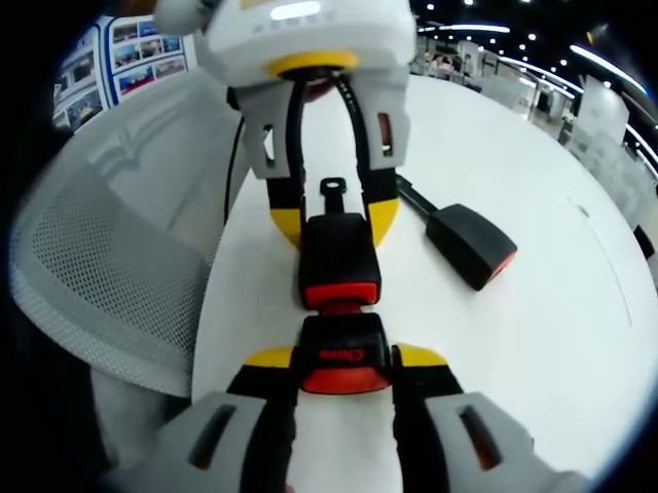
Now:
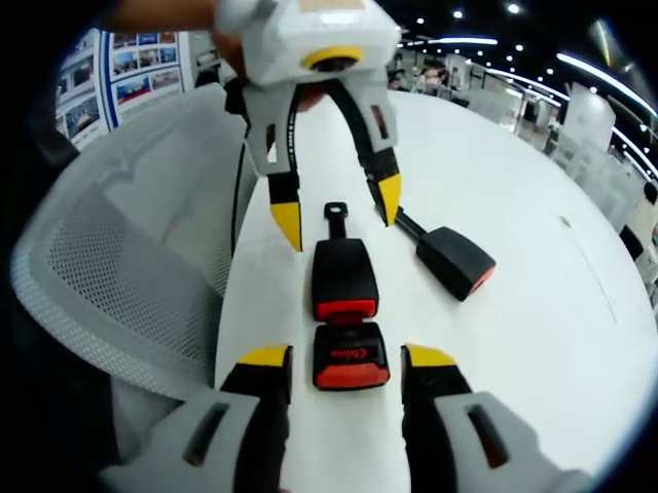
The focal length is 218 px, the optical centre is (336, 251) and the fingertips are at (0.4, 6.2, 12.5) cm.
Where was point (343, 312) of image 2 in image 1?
[339, 298]
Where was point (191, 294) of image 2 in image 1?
[186, 282]
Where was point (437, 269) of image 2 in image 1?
[449, 252]
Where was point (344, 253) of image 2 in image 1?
[342, 230]
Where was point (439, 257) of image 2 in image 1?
[453, 238]
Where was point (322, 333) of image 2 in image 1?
[310, 327]
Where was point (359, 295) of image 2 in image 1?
[357, 277]
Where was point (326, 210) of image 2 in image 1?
[322, 185]
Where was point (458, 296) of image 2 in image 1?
[473, 284]
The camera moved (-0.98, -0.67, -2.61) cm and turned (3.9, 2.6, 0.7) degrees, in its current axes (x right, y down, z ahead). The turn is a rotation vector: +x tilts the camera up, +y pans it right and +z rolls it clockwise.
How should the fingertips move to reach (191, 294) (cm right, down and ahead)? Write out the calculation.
In image 1: (186, 282)
Lens distortion: too large to triangulate
Estimated depth ≈ 17.4 cm
Right of the camera ≈ -14.0 cm
Down from the camera ≈ 4.2 cm
Offset = (right, down, depth) - fingertips = (-14.0, 4.2, 17.4) - (0.4, 6.2, 12.5) = (-14.4, -2.0, 4.9) cm
Would closing now pinch that exact spot? no
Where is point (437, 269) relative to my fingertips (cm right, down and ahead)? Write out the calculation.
In image 1: (449, 252)
Lens distortion: small
Without the rotation = (449, 252) rotated by (-3.9, -2.6, -0.7) degrees = (437, 265)
Shift in y = 265 - 269 = -4 px, too small to triangulate
Estimated depth ≈ 19.0 cm
Right of the camera ≈ 9.6 cm
Down from the camera ≈ 1.8 cm
Offset = (right, down, depth) - fingertips = (9.6, 1.8, 19.0) - (0.4, 6.2, 12.5) = (9.2, -4.4, 6.5) cm
Would closing now pinch that exact spot? no
